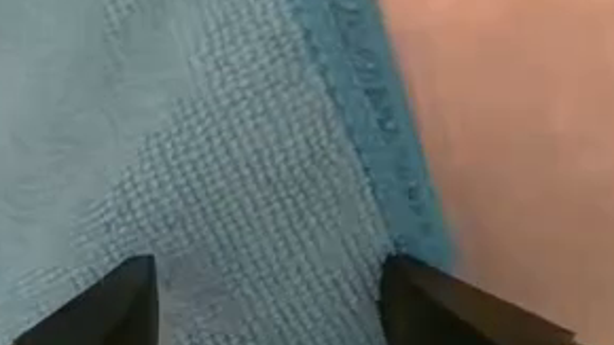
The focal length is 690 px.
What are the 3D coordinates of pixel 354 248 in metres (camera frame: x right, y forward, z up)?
(0.007, 0.112, -0.012)

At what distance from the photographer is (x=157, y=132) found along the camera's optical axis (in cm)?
11.3

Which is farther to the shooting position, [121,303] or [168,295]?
[168,295]

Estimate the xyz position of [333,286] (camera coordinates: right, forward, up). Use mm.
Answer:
(4, 113, -19)

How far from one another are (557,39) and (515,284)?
3.9 centimetres

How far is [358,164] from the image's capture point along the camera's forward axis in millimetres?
111

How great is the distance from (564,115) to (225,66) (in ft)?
0.176

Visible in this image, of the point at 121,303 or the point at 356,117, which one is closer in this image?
the point at 121,303

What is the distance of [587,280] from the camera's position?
115mm

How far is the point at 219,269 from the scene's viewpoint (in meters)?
0.114

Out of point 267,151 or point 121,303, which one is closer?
point 121,303

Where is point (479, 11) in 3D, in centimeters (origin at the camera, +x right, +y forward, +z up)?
(2.7, 11.4, 2.6)

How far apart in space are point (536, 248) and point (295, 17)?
5.4 cm

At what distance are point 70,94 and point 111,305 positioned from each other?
1.83 inches

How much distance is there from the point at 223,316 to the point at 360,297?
2.3 centimetres

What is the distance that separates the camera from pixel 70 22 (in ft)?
0.375

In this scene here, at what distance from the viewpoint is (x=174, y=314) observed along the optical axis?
0.378ft

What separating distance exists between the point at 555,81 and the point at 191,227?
0.205 ft

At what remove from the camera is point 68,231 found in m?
0.117

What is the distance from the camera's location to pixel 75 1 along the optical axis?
0.114 meters

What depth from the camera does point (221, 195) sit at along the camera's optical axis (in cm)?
11.3
